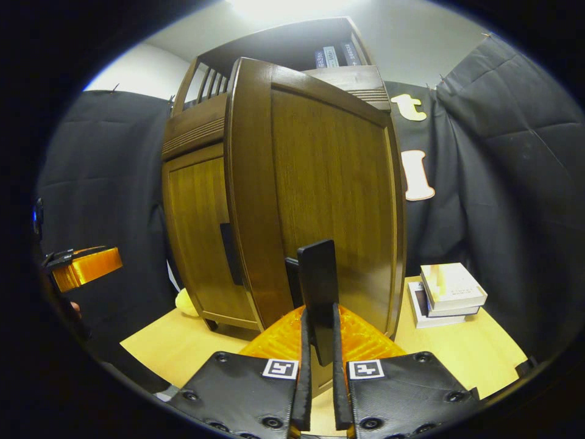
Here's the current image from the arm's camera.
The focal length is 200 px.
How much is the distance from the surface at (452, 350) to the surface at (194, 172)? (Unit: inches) Around 32.4 in.
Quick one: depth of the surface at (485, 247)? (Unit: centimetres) The camera is 57.5 cm from the surface at (485, 247).
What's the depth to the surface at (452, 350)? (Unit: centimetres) I'd estimate 26.0 cm.
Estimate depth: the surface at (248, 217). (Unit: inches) Depth: 5.8 in.
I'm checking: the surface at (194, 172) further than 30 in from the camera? nope
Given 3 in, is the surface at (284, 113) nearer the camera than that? nope
